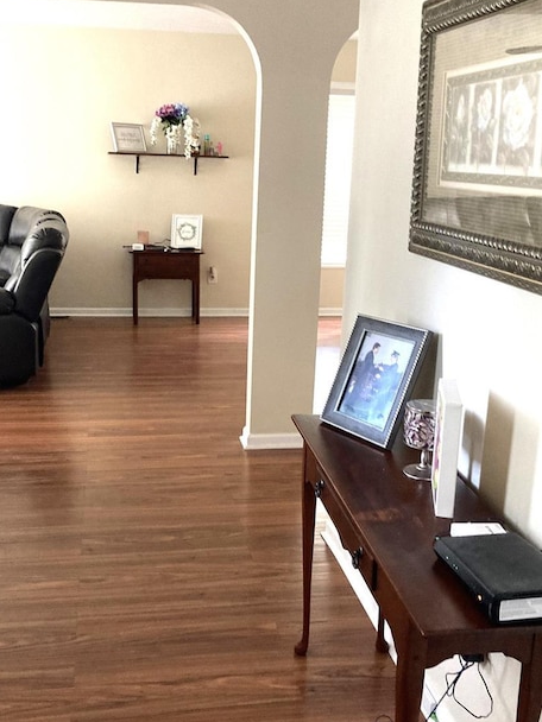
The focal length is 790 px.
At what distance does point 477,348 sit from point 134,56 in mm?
5871

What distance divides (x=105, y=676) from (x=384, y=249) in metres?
1.54

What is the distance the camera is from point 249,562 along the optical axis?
2948mm

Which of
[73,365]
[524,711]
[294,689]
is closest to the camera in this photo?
[524,711]

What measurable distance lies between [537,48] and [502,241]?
0.38 meters

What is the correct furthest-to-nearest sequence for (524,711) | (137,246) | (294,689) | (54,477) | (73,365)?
(137,246), (73,365), (54,477), (294,689), (524,711)

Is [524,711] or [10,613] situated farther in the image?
[10,613]

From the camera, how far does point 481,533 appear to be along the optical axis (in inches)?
64.0

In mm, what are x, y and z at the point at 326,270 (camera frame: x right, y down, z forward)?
(528, -873, 7640)

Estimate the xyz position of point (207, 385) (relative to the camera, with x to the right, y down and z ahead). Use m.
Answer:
(-0.42, 0.16, 5.23)

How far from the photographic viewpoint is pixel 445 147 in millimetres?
1997

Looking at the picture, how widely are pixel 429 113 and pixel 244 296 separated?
5547 mm

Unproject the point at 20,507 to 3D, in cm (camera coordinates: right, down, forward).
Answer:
(-106, 62, 332)

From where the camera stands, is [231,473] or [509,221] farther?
[231,473]

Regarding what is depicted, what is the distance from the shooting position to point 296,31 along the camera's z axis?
370 centimetres

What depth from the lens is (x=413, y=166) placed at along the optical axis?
2242 mm

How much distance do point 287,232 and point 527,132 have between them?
2333 millimetres

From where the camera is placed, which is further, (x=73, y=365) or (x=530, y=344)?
(x=73, y=365)

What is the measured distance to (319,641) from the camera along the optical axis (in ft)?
8.18

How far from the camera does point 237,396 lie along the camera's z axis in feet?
16.5

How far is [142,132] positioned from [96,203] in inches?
29.5

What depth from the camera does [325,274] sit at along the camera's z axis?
7.70 metres

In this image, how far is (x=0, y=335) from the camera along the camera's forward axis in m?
4.89
